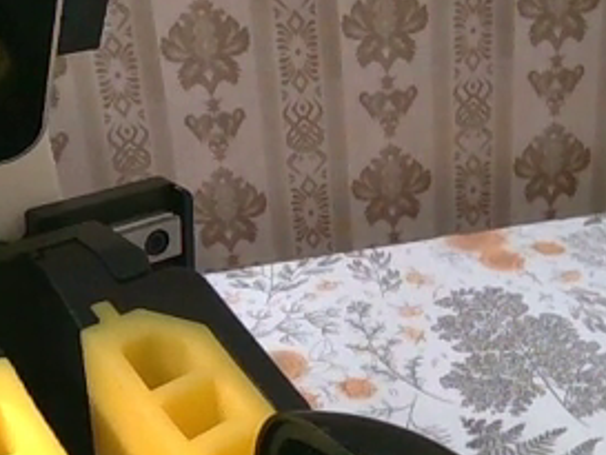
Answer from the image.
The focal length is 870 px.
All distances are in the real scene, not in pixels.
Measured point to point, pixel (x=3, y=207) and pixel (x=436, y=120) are 23.5 in apart.
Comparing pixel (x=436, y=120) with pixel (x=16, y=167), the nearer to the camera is pixel (x=16, y=167).
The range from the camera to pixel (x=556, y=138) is 29.8 in.
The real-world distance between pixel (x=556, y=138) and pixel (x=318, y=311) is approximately 11.5 in.
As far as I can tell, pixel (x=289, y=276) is 25.4 in from the camera.
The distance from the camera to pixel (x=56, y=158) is 26.9 in.
